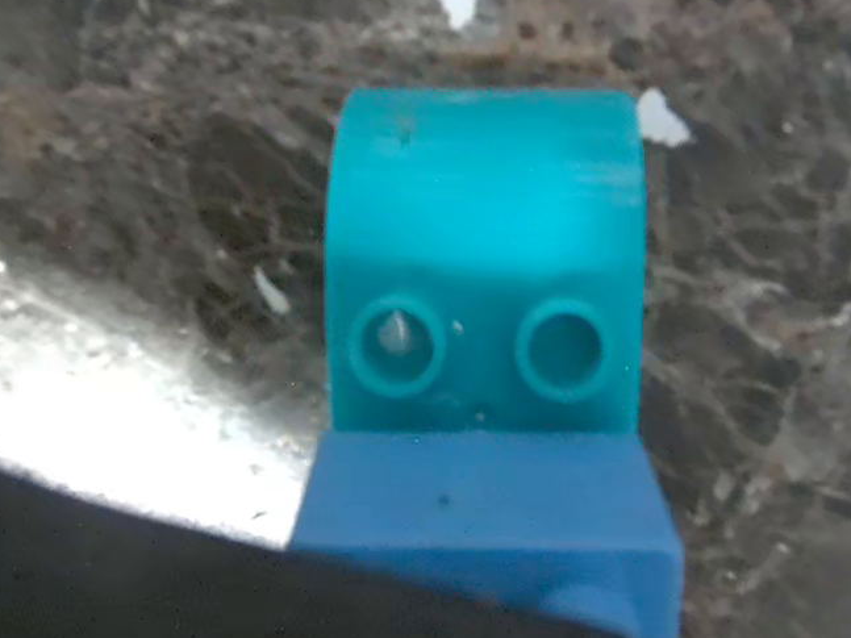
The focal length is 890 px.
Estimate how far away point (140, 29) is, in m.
0.108
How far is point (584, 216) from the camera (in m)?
0.087
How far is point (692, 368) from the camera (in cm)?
10.9
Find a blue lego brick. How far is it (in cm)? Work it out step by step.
Position in the image: (488, 234)
Edge pixels: (325, 260), (645, 261)
Size in pixels = √((645 − 325)² + (261 − 260)²) = 320 px
Physical size ≈ 3.1 cm
Distance from the camera = focal length × physical size ÷ size in pixels = 890 × 3.1 ÷ 320 = 8.6 cm
